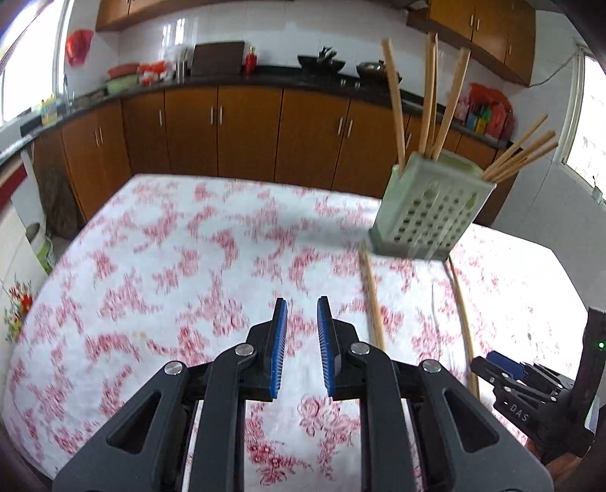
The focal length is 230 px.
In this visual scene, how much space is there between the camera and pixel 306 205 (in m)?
0.358

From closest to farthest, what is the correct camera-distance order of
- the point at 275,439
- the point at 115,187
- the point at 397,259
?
the point at 275,439, the point at 397,259, the point at 115,187

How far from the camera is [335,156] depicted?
54.33 inches

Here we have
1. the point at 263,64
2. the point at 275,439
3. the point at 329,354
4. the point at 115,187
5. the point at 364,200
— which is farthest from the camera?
the point at 263,64

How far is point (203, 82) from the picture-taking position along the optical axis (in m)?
1.033

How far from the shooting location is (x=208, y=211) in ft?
1.048

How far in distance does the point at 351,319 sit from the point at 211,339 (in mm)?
137

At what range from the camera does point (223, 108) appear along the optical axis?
3.795ft

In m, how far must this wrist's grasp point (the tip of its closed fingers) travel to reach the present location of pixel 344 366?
0.060

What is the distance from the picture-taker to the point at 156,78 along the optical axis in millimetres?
1260

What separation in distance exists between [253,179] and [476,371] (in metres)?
1.540

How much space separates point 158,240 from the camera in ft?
0.860

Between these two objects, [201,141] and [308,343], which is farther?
[201,141]

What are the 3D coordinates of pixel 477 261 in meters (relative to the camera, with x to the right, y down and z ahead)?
(0.311, 0.028, 0.331)

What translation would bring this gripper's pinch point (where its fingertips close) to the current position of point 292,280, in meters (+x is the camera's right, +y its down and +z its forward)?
(-0.010, 0.003, 0.122)

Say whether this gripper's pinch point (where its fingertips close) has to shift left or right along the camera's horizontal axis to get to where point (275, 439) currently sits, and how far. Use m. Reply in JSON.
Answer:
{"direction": "left", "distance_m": 0.020}

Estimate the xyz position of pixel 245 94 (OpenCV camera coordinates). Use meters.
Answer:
(-0.327, -0.870, 1.105)

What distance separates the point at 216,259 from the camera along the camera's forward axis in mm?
257

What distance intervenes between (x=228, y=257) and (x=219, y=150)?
1.332m

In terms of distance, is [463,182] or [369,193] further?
[369,193]

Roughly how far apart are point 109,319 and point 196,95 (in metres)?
1.410

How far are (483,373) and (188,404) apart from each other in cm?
24.9

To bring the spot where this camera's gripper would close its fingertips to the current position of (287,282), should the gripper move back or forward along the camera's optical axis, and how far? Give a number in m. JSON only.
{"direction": "forward", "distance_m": 0.119}

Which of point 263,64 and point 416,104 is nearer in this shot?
point 263,64

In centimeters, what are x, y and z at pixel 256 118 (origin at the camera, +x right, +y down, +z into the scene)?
(-26.9, -74.8, 121.2)

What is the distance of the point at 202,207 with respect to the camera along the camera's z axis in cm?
32.3

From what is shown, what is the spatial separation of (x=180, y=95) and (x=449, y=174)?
4.952ft
